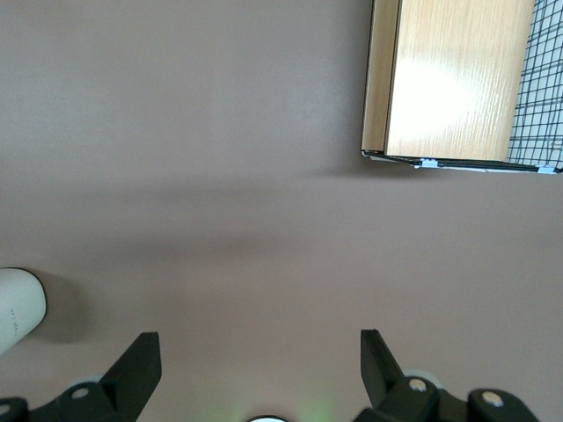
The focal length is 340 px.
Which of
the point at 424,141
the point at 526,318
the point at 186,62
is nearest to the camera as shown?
the point at 424,141

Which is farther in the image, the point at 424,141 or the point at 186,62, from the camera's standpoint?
the point at 186,62

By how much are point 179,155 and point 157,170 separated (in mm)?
49

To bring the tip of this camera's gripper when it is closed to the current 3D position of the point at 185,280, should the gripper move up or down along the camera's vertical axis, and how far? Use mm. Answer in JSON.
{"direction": "down", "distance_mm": 77}

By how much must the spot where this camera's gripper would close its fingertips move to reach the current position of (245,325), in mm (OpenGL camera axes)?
(-67, -168, -501)

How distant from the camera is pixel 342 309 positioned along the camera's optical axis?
2.128 feet

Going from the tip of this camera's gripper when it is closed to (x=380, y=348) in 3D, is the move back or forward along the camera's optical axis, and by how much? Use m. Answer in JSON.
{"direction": "back", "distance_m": 0.037}

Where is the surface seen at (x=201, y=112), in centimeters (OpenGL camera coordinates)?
(-14.2, 16.9, -57.5)

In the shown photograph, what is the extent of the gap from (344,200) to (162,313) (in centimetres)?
40.7

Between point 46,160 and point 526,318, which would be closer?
point 46,160

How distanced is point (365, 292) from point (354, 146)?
0.898ft

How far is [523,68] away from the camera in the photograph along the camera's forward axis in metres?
0.416

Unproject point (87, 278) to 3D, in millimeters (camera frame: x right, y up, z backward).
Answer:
(-374, -126, -635)

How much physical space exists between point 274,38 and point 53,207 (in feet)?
1.615

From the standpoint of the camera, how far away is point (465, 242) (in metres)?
0.622

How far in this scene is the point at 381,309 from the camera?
0.649 meters

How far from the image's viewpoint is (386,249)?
625 millimetres

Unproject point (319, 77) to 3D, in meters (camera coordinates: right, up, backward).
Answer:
(0.057, 0.224, -0.564)

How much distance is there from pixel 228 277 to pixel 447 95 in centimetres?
46.2

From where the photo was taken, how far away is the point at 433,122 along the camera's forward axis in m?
0.425

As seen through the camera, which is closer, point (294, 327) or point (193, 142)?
point (193, 142)

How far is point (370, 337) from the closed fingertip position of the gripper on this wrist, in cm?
5.0

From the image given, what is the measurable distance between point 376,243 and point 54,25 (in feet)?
2.159

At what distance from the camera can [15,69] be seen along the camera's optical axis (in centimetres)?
56.0

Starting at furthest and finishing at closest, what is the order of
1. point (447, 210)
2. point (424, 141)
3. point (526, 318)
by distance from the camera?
point (526, 318), point (447, 210), point (424, 141)

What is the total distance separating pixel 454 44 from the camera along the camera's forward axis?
1.339 feet

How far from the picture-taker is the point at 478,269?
63.2cm
